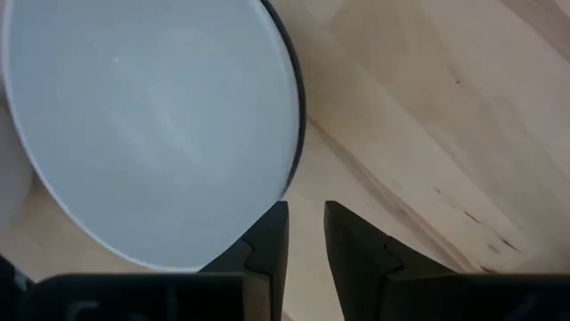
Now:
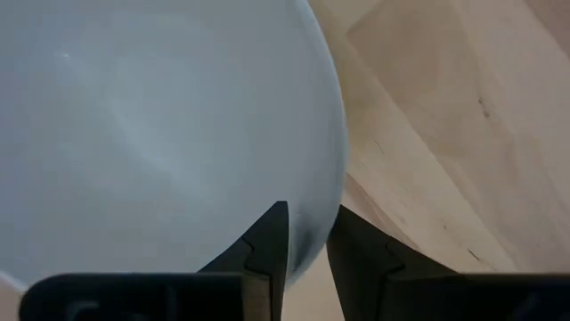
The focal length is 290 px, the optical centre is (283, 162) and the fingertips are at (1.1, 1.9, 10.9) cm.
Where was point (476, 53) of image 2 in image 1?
[439, 30]
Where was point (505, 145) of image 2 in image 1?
[482, 109]
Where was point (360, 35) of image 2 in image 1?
[335, 26]
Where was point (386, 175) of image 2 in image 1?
[375, 144]
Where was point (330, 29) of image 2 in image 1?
[309, 23]
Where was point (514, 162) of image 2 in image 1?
[494, 124]
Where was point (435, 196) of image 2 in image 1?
[424, 161]
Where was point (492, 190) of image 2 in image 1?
[478, 152]
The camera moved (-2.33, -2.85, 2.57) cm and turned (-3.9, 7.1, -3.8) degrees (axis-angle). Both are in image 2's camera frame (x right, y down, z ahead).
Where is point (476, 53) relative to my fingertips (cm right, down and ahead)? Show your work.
In image 1: (439, 30)
Lens distortion: small
Corrected for the turn = (439, 30) rotated by (3.9, -7.1, 3.8) degrees = (408, 23)
Disparity in x = 408 - 476 = -68 px
Pixels from centre = 408 - 283 = 125 px
Depth = (focal length * move right - pixels from centre * move ahead) / disparity = (290 * (-2.33) - 125 * 2.57) / (-68) = (-675.7 - 321.25) / (-68) = -996.95 / (-68) = 14.7 cm
Right of the camera ≈ 10.0 cm
Down from the camera ≈ -5.6 cm
From the fingertips = (right, down, depth) - fingertips = (10.0, -5.6, 14.7) - (1.1, 1.9, 10.9) = (8.9, -7.5, 3.8) cm
Between the fingers? no
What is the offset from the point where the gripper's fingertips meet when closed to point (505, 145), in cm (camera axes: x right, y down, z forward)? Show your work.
In image 1: (482, 109)
Lens distortion: small
Corrected for the turn = (482, 109) rotated by (3.9, -7.1, 3.8) degrees = (439, 104)
Disparity in x = 439 - 505 = -66 px
Pixels from centre = 439 - 283 = 156 px
Depth = (focal length * move right - pixels from centre * move ahead) / disparity = (290 * (-2.33) - 156 * 2.57) / (-66) = (-675.7 - 400.92) / (-66) = -1076.62 / (-66) = 16.3 cm
Right of the camera ≈ 12.7 cm
Down from the camera ≈ -1.0 cm
From the fingertips = (right, down, depth) - fingertips = (12.7, -1.0, 16.3) - (1.1, 1.9, 10.9) = (11.6, -2.9, 5.4) cm
Between the fingers? no
